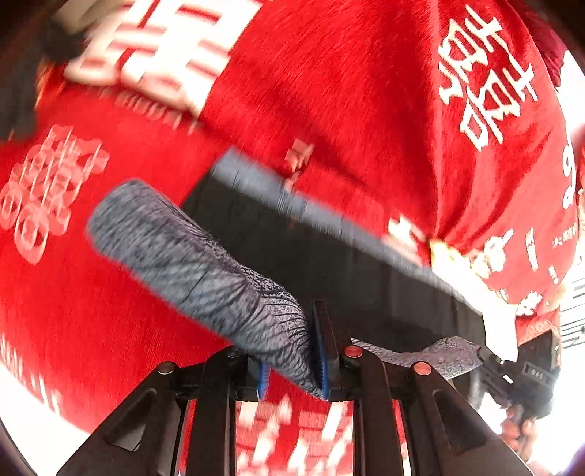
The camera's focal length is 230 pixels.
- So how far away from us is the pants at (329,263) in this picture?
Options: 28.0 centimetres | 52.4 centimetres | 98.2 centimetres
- 28.0 centimetres
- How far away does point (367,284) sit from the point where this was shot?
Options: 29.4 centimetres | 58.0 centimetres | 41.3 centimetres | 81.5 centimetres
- 29.4 centimetres
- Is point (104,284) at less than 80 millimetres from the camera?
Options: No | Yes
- No
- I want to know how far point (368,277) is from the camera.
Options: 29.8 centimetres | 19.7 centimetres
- 29.8 centimetres
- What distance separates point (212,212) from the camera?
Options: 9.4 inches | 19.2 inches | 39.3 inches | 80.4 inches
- 9.4 inches
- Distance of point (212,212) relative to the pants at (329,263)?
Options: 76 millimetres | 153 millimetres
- 153 millimetres
